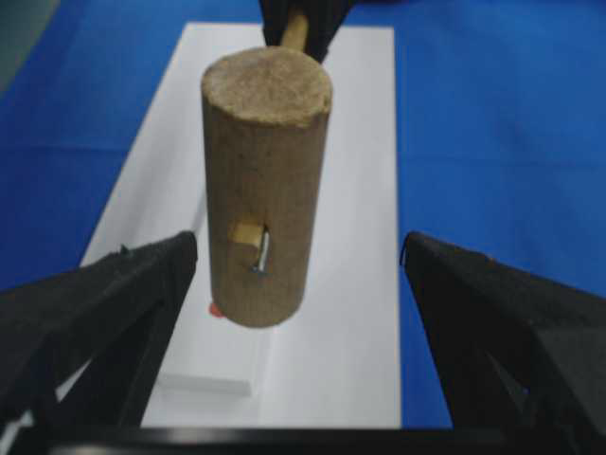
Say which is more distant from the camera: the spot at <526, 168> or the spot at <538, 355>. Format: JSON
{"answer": "spot at <526, 168>"}
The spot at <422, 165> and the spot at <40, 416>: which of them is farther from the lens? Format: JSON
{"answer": "spot at <422, 165>"}
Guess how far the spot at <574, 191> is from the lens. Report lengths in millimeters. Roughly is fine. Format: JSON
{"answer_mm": 467}
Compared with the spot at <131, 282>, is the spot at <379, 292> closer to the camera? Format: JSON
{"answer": false}
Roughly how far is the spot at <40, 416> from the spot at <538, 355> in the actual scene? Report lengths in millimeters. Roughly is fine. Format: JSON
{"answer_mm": 74}
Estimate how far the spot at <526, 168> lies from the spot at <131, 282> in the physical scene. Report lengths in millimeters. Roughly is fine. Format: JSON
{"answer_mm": 431}
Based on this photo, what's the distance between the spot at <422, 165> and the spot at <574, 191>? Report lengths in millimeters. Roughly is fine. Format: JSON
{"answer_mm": 117}
